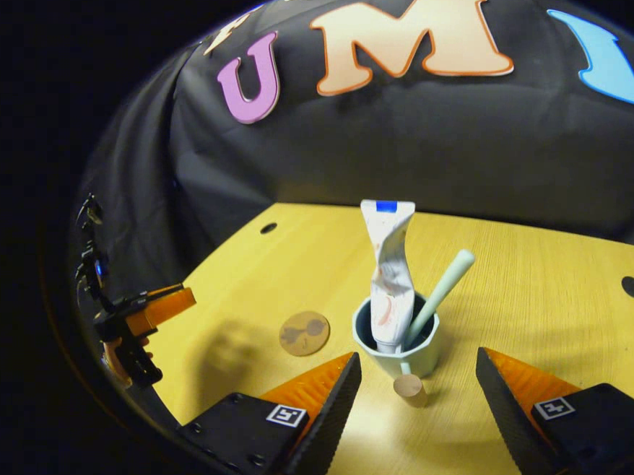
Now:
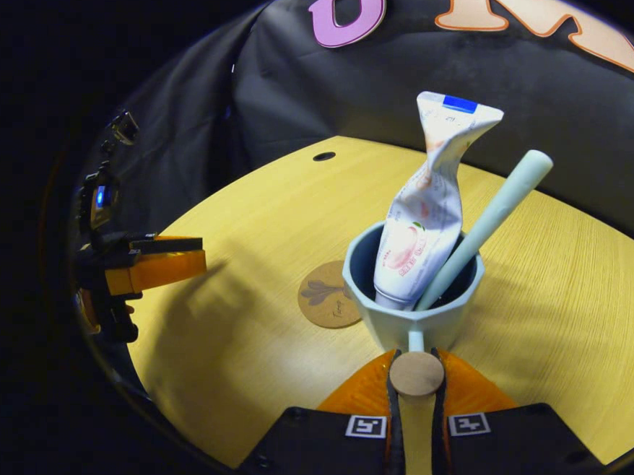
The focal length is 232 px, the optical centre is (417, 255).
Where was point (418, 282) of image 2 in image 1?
[397, 330]
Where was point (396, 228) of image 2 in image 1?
[377, 300]
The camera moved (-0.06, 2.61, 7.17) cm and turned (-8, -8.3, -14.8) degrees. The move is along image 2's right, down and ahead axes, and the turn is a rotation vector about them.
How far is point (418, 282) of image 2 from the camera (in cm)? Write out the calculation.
In image 1: (397, 330)
Lens distortion: too large to triangulate
Depth by eye ≈ 12.7 cm
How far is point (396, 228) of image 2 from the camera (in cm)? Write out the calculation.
In image 1: (377, 300)
Lens distortion: too large to triangulate
Depth by eye ≈ 12.5 cm
